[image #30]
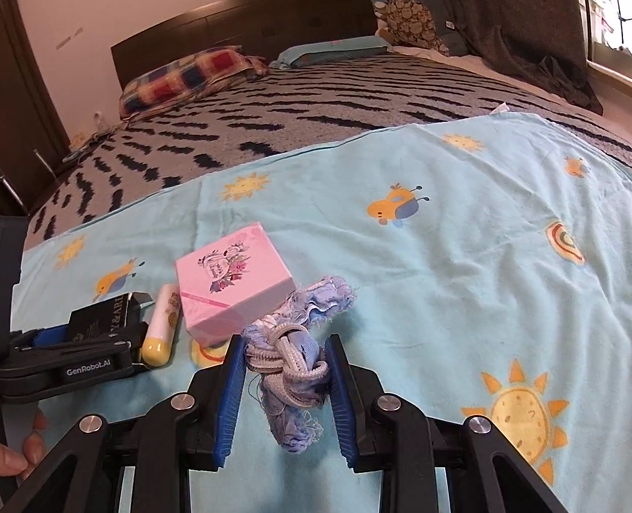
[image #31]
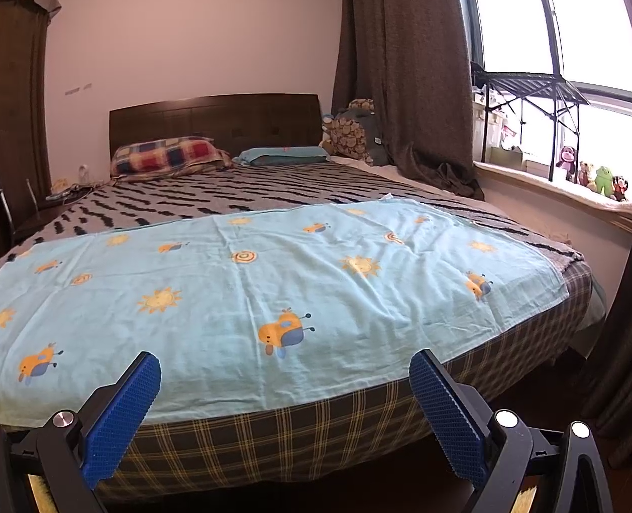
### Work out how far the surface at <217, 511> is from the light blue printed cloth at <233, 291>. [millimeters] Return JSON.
{"value_mm": 446}

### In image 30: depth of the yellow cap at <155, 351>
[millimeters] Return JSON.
{"value_mm": 180}

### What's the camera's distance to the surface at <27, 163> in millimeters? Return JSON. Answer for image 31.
{"value_mm": 1247}

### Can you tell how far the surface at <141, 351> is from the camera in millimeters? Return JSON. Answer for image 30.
{"value_mm": 181}

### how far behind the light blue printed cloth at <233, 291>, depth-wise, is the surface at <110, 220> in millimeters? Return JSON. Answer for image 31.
{"value_mm": 395}

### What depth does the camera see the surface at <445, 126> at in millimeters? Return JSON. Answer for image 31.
{"value_mm": 1239}

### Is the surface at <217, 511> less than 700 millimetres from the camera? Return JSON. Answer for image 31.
{"value": true}

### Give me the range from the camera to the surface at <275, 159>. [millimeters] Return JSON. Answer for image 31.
{"value_mm": 1746}

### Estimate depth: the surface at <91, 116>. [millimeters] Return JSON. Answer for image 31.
{"value_mm": 1537}

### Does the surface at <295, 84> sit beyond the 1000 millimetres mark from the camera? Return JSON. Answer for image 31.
{"value": true}

